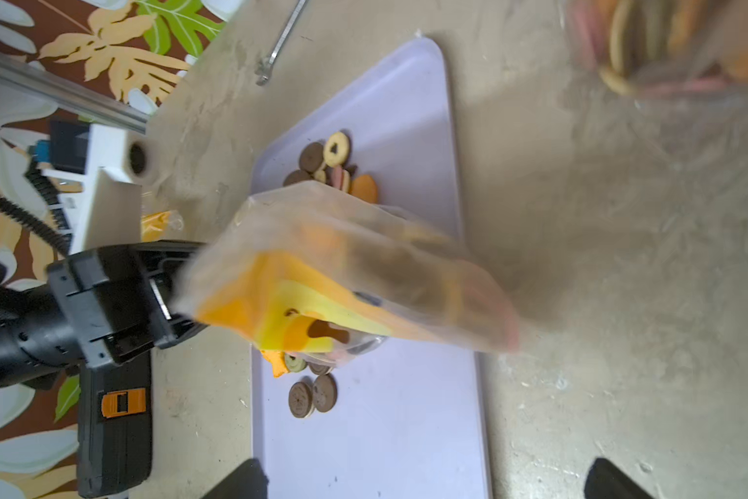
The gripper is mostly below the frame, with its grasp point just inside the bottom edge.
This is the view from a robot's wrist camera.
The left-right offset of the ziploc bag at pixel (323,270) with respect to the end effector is 4 centimetres left.
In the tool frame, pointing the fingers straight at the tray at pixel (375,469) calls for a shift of 4 centimetres left and 15 centimetres down.
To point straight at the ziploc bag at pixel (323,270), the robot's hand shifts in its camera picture up.
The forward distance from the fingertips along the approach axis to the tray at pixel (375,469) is 11 centimetres.
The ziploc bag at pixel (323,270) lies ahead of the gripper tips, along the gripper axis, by 6 centimetres.
